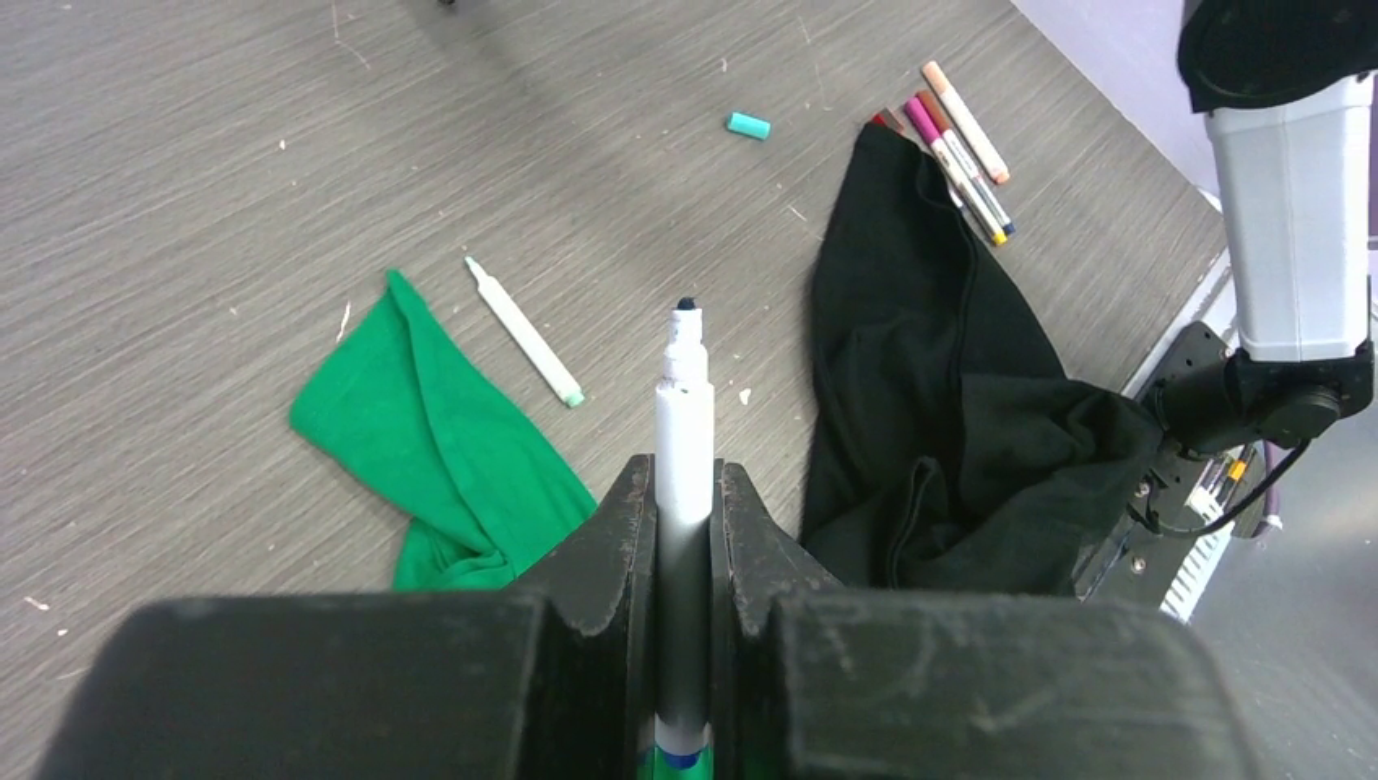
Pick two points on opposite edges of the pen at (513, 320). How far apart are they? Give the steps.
Actual size: about 11.3 cm
Endpoints: (465, 257), (578, 404)
Size in the image = sqrt((578 - 465)^2 + (404 - 257)^2) = 185 px
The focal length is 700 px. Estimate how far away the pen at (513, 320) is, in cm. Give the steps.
Distance = focal length * actual size / size in the image = 700 * 11.3 / 185 = 42.8 cm
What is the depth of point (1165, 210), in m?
0.635
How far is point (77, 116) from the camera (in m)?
0.390
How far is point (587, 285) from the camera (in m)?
0.444
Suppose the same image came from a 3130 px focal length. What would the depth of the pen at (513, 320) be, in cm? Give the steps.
Distance = focal length * actual size / size in the image = 3130 * 11.3 / 185 = 191.2 cm
